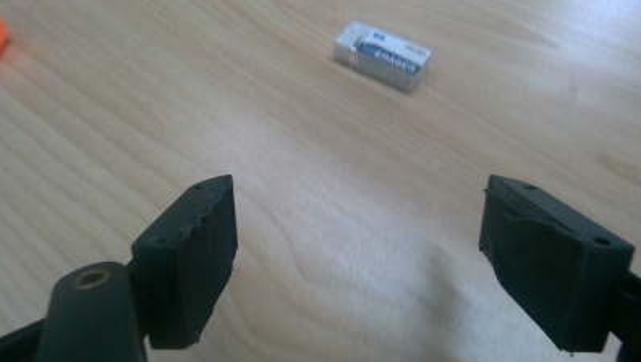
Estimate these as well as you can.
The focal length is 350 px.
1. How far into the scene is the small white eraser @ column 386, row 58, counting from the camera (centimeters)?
About 15.6 centimeters from the camera.
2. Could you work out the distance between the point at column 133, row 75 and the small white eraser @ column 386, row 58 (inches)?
About 4.9 inches apart.
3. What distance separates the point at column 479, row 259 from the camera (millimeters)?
The camera is 126 millimeters from the point at column 479, row 259.
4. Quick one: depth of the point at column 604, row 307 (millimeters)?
Estimated at 64 millimeters.
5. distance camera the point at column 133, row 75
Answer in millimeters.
Its depth is about 176 millimeters.
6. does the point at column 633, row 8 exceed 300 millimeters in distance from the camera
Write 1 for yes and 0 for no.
0
